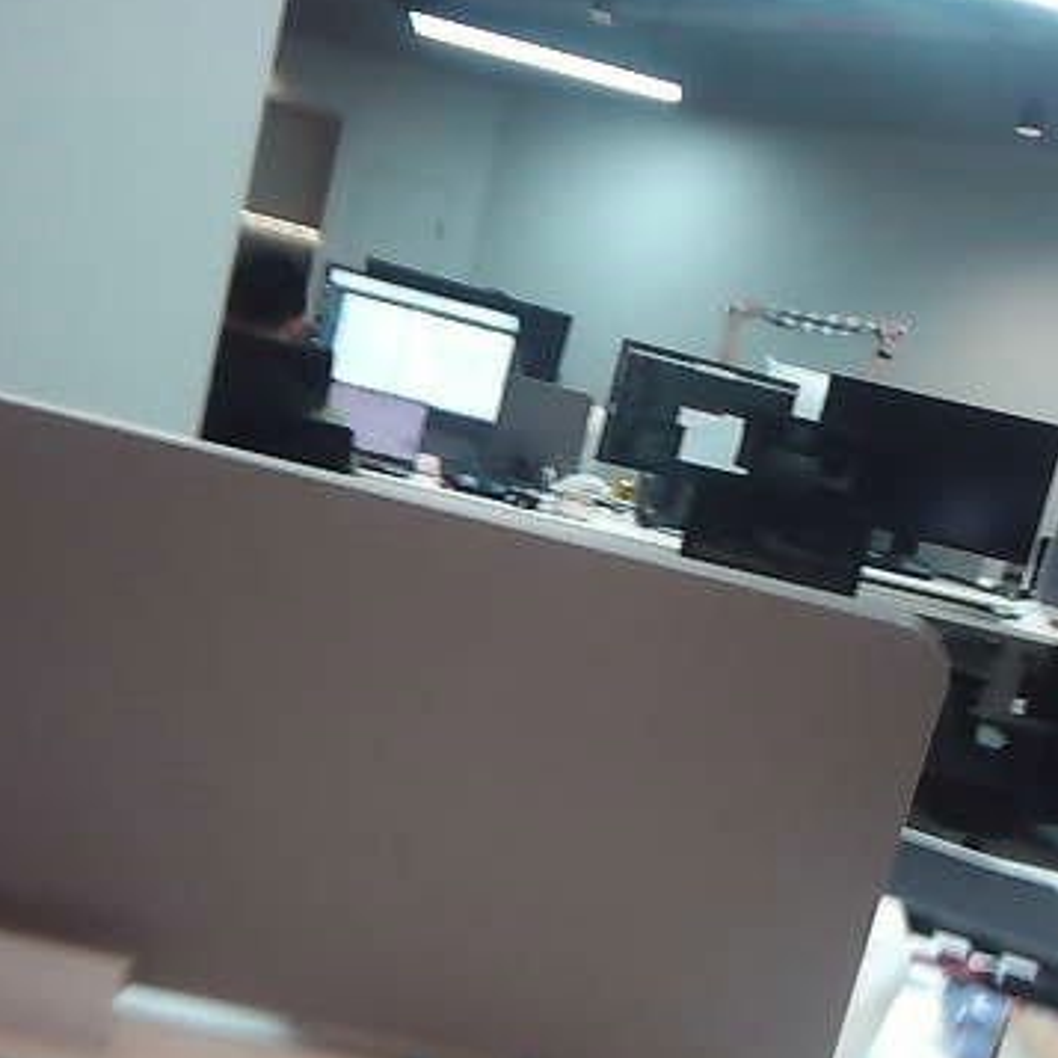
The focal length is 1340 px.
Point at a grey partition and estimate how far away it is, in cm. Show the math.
Pixel: (235, 745)
Edges: (175, 985), (299, 472)
Size in pixels = √((299 - 175)² + (985 - 472)²) = 528 px
Actual size ≈ 32.3 cm
Depth = focal length · actual size / size in pixels = 1340 · 32.3 / 528 = 82.0 cm
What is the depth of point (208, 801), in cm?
79.3
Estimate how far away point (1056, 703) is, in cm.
340.1
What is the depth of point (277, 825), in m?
0.80
